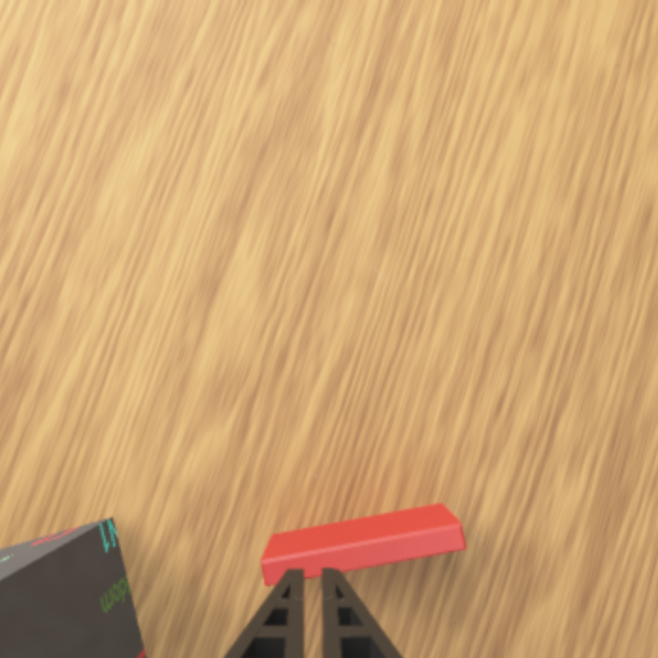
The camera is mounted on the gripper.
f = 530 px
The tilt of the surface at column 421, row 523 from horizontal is 89°.
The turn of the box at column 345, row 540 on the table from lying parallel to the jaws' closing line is 11°.
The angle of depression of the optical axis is 83°.
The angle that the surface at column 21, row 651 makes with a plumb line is 0°.
